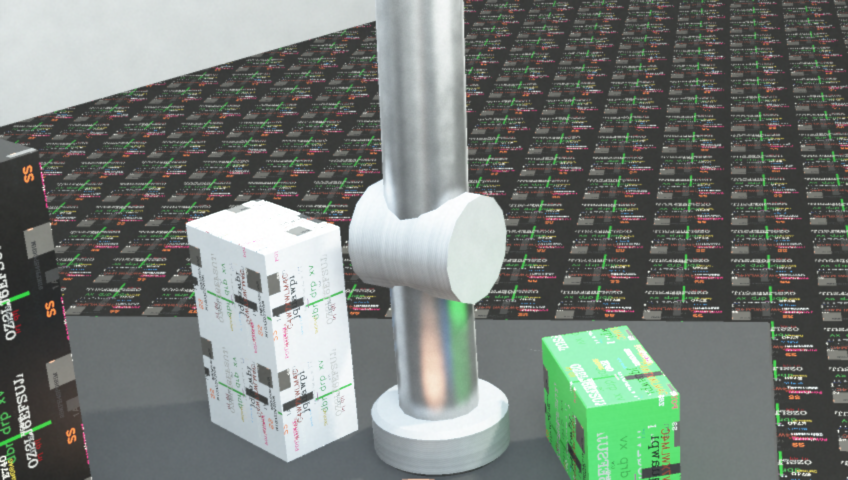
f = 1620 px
I need to know: is pixel (412, 317) nearer the camera than pixel (283, 190) is? -> yes
So how far away from us is pixel (619, 450) in this picture? -> 1.06 m
How far does the camera sit from the box at (609, 408)? -> 1.05 m
